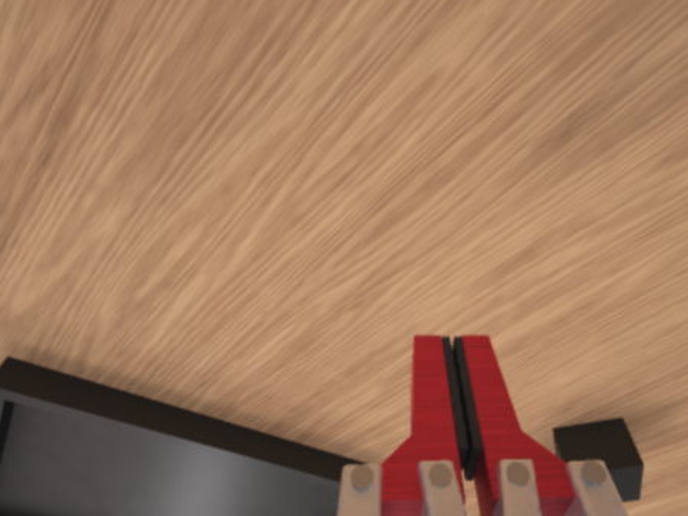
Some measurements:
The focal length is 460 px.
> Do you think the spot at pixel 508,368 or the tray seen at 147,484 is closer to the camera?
the spot at pixel 508,368
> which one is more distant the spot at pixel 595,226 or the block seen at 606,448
the block seen at 606,448
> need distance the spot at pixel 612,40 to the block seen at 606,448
18.6 cm
